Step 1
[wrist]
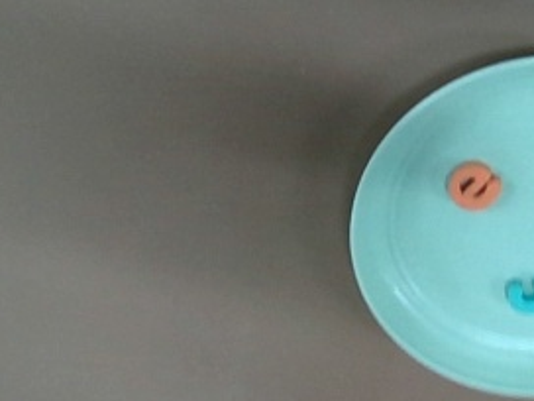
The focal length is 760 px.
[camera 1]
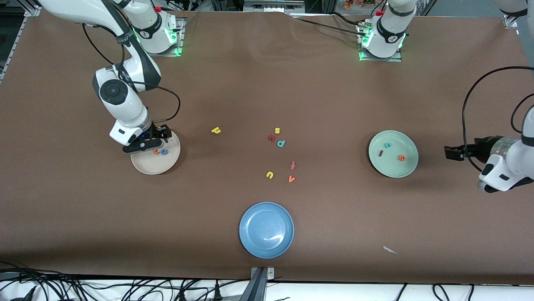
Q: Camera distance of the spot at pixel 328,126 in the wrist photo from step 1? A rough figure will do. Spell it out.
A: three hundred ninety-eight millimetres
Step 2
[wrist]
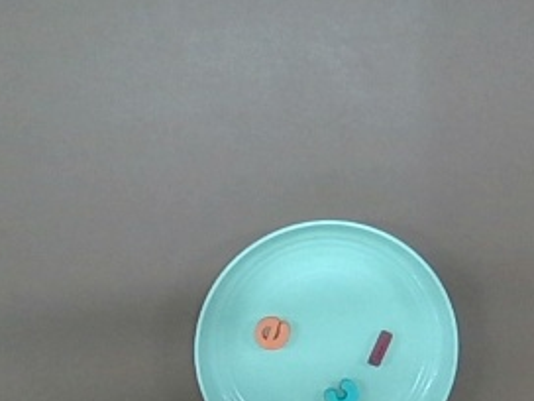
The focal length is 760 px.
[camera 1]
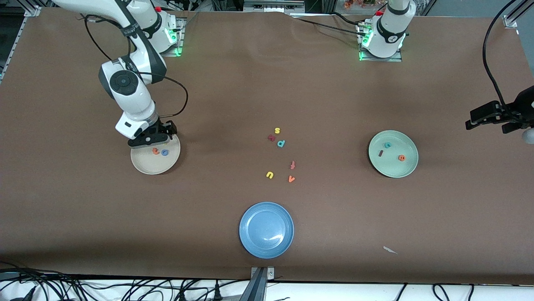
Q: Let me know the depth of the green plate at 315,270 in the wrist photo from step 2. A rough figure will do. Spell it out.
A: five hundred seventy-nine millimetres
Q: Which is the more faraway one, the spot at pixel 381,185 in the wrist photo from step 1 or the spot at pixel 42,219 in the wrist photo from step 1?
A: the spot at pixel 42,219 in the wrist photo from step 1
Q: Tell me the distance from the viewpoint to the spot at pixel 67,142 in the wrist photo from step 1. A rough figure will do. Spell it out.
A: four hundred thirty-six millimetres
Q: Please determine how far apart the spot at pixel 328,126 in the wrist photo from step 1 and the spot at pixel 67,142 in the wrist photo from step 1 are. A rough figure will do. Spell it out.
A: one hundred forty-eight millimetres
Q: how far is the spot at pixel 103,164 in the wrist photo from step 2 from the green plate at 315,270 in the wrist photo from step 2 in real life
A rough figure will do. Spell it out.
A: one hundred seventy-seven millimetres
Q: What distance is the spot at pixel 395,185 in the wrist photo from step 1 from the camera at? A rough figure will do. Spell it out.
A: three hundred ninety millimetres
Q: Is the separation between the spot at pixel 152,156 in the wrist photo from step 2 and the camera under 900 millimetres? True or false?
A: true
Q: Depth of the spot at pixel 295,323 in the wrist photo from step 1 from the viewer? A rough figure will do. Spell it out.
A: four hundred sixty-one millimetres
